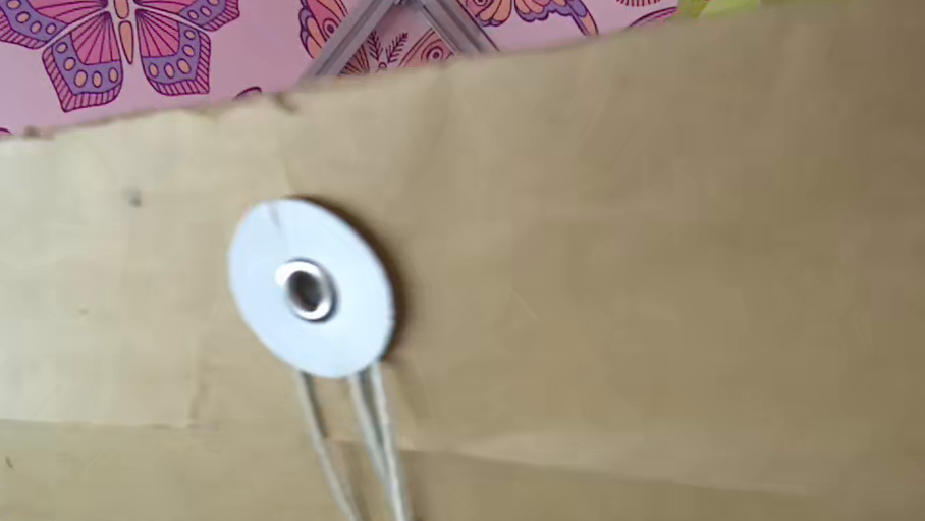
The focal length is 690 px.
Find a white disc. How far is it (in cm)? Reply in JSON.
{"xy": [309, 278], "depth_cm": 9.3}
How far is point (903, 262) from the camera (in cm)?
6.0
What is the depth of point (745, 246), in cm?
6.5
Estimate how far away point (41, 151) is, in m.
0.101
